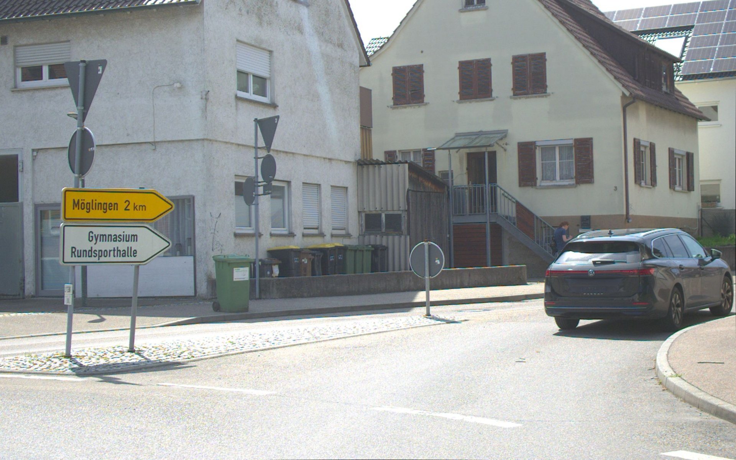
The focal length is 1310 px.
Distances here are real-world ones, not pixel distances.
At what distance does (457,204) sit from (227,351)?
2290cm

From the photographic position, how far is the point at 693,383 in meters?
12.4

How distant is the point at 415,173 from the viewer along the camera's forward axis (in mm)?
35812

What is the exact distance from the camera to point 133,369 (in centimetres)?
1542

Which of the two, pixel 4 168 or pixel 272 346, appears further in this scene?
pixel 4 168

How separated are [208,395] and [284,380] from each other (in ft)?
4.53

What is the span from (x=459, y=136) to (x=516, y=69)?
270 centimetres

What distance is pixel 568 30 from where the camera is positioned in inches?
1527

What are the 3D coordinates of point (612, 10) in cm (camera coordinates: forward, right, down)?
(4792, 902, -777)

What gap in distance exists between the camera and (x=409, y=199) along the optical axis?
35.9 m

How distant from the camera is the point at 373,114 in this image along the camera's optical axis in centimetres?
3679

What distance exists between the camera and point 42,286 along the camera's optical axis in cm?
2932

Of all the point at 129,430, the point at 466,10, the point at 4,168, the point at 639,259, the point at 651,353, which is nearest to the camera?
the point at 129,430

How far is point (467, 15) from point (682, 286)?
23.0 m

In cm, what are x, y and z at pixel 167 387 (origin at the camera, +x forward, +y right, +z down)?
(1325, -200, 163)

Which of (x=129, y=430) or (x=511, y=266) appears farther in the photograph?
(x=511, y=266)

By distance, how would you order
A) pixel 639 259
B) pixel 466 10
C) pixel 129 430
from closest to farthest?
pixel 129 430, pixel 639 259, pixel 466 10

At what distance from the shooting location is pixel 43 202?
29.3 meters

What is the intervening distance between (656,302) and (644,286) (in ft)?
0.89

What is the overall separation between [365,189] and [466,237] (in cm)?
457

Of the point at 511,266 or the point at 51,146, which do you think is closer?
the point at 51,146

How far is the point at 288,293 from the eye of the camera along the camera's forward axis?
27347 mm

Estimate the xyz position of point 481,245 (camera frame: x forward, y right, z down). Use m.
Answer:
(38.86, 3.43, 0.59)
